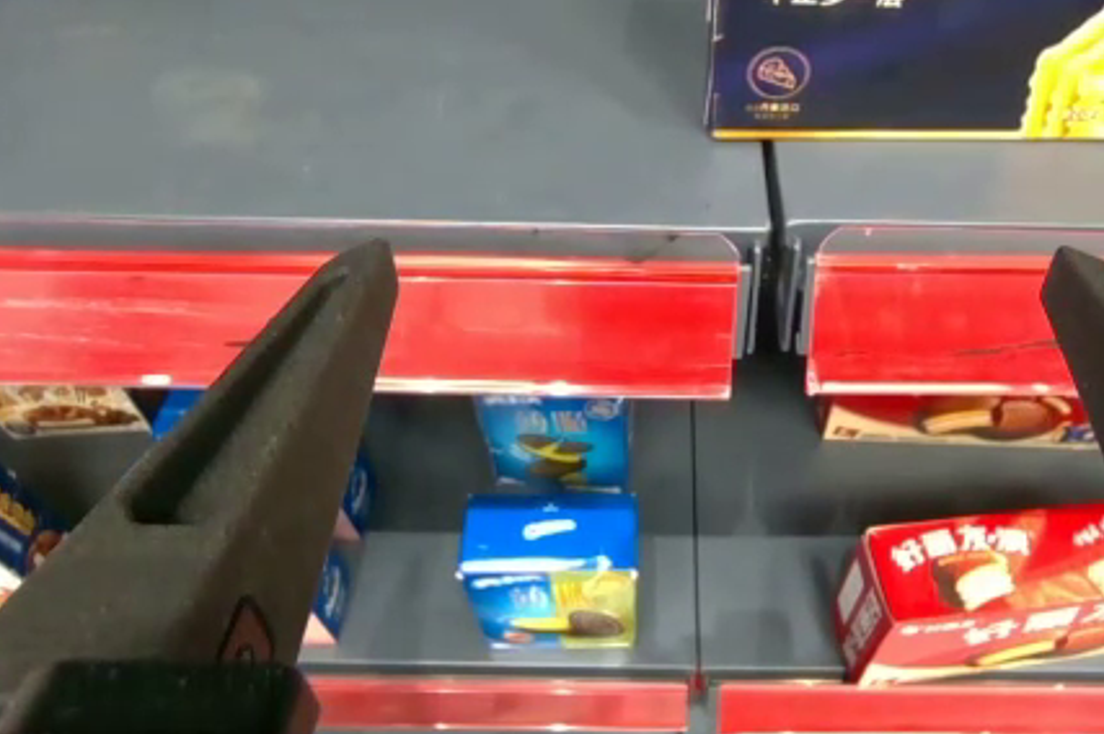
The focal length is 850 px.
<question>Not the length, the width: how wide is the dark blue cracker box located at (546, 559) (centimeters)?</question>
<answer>9.5</answer>
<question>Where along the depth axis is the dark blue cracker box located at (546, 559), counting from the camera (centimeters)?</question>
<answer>45.2</answer>
